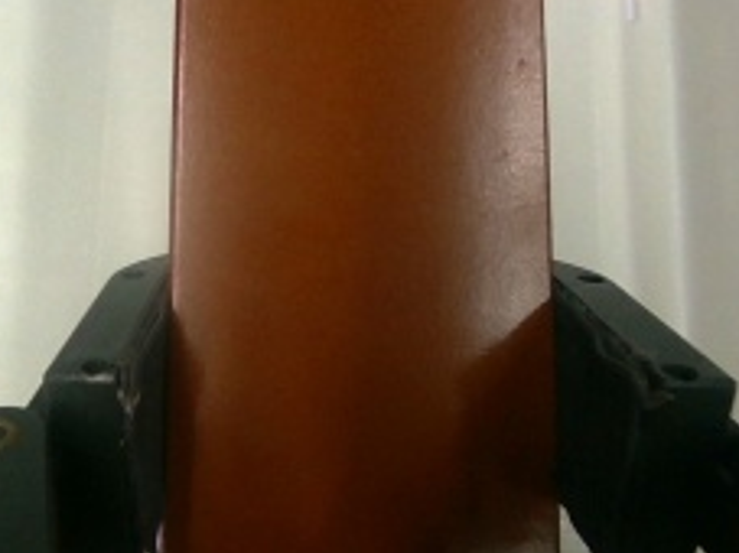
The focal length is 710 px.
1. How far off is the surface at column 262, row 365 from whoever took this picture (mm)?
77 mm, roughly.
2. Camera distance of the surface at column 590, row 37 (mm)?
That's 193 mm.
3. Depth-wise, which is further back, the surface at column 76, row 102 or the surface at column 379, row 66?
The surface at column 76, row 102 is further away.
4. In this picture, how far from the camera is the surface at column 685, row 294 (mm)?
I'd estimate 185 mm.
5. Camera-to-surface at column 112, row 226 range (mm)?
Estimated at 153 mm.
